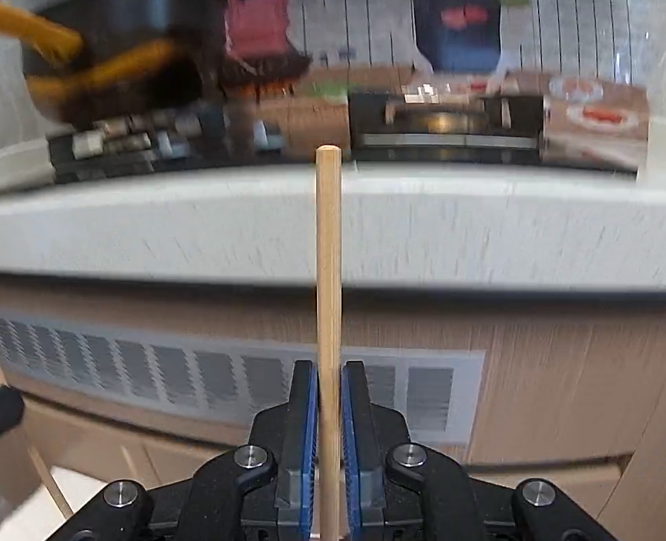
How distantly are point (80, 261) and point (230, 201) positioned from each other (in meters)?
0.13

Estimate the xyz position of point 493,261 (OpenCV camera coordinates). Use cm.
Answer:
(8.1, -0.4, 20.2)

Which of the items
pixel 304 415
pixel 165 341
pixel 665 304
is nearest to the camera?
pixel 304 415

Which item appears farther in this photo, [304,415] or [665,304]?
[665,304]

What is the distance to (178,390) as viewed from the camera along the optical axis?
0.31 m

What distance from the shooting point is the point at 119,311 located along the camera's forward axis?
0.957 feet

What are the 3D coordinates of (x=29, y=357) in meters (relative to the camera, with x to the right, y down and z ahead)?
(-0.311, 0.091, 0.344)

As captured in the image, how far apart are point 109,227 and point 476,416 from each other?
0.27 m

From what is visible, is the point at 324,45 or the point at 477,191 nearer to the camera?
the point at 477,191

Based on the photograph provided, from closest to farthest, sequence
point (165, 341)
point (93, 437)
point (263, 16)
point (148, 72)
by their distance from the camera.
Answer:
point (165, 341)
point (93, 437)
point (148, 72)
point (263, 16)

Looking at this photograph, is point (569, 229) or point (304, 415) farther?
point (569, 229)

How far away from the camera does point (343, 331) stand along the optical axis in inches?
10.29

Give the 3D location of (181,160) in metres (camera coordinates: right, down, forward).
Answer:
(-0.140, -0.101, 0.361)

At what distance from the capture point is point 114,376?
0.32 m

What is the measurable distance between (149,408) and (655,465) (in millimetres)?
449

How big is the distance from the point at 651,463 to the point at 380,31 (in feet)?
2.48

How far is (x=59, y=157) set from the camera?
0.49 metres

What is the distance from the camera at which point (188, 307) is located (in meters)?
0.28

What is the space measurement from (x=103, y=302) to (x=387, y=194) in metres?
0.23

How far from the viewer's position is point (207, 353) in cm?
28.8

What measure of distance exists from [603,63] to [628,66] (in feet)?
0.20

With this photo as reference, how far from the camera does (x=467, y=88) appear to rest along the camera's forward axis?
68.9 cm

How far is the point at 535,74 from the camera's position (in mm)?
651
